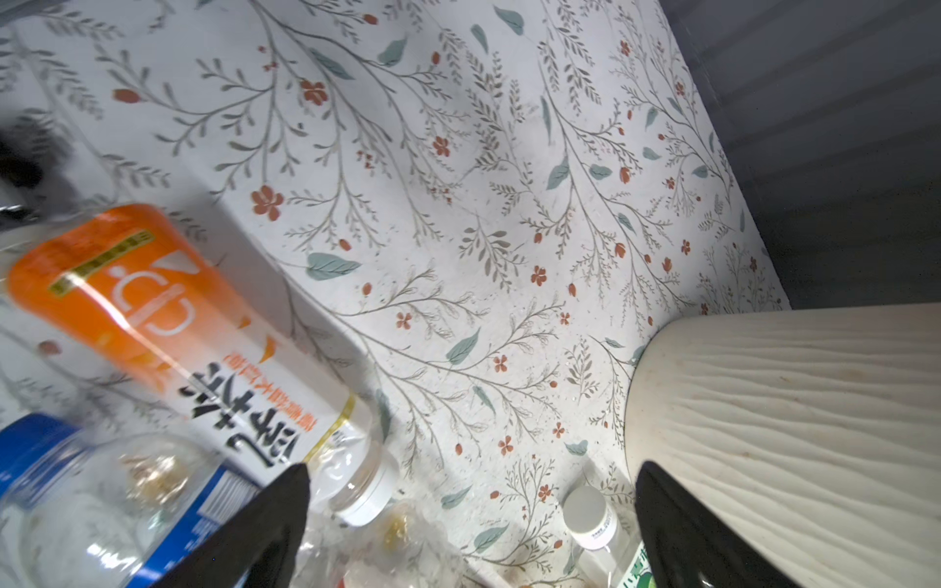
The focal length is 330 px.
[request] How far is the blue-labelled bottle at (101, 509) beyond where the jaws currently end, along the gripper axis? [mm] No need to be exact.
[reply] 44
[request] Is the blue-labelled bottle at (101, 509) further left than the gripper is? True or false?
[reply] true
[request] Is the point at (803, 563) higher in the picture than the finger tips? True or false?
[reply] false
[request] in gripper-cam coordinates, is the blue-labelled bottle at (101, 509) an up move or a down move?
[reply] down
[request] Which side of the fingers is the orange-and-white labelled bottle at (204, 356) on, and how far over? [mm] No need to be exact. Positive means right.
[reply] -118
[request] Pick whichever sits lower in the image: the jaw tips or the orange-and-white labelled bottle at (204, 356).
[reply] the jaw tips
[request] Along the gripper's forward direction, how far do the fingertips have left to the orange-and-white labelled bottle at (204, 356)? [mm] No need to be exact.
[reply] 60
